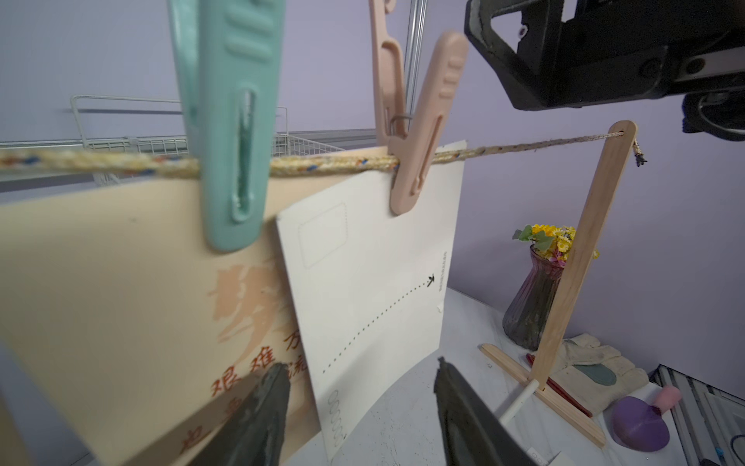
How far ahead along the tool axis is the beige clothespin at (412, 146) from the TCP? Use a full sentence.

The along-axis distance from the fingertips to the beige clothespin at (412, 146) works out to 1.3 in.

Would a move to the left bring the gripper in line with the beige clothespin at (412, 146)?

No

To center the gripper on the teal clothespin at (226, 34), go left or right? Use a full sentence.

Aligning the TCP with the teal clothespin at (226, 34) requires a shift to the left.

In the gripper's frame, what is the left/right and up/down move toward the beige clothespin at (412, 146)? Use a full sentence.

The gripper should go 0.6 in to the right and 2.8 in up.

